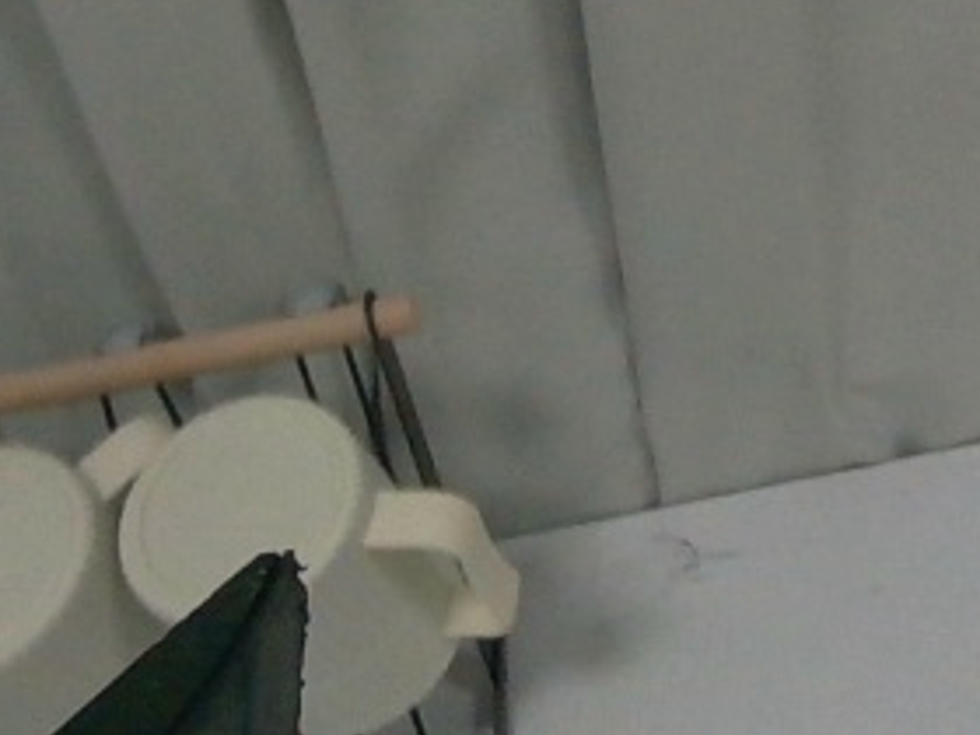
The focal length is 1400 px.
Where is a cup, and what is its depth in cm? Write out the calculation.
Position in the image: (407, 579)
Opposite edges: (168, 446), (447, 663)
Span in pixels = √((447 - 168)² + (663 - 446)²) = 353 px
Actual span ≈ 11.7 cm
Distance from the camera = focal length × actual span / span in pixels = 1400 × 11.7 / 353 = 46.4 cm
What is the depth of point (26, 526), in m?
0.406
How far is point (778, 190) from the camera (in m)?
0.526
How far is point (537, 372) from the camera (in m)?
0.563
